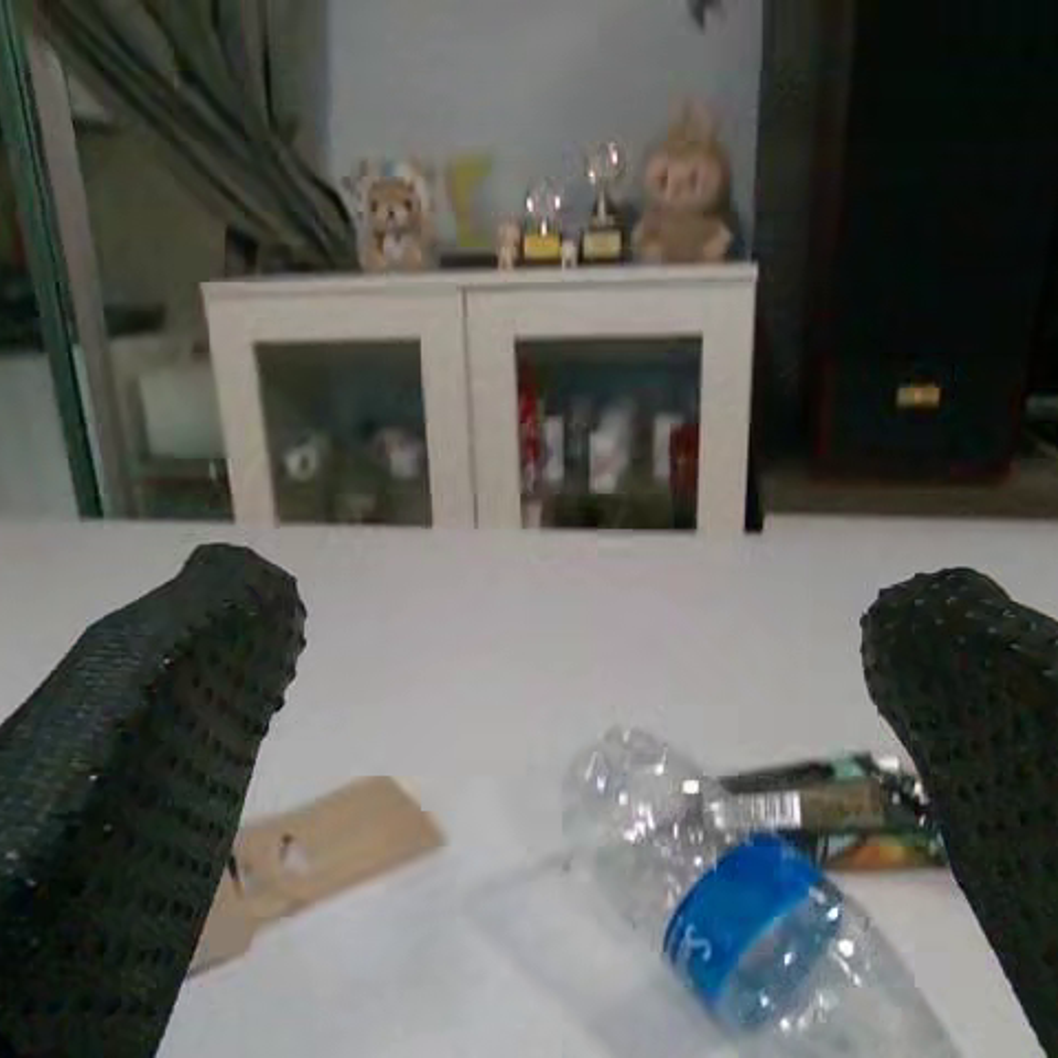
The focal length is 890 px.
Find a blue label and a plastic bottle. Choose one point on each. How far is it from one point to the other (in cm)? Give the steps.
Blue label: at (763, 876), depth: about 24.5 cm
Plastic bottle: at (763, 937), depth: about 23.9 cm
Difference across the image: about 1.4 cm
Depth difference = 24.5 - 23.9 = 0.6 cm
Total distance = sqrt(difference across the image^2 + depth difference^2) = sqrt(1.4^2 + 0.6^2) = 1.5 cm
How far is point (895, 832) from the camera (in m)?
0.307
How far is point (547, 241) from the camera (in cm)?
125.3
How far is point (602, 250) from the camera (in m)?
1.250
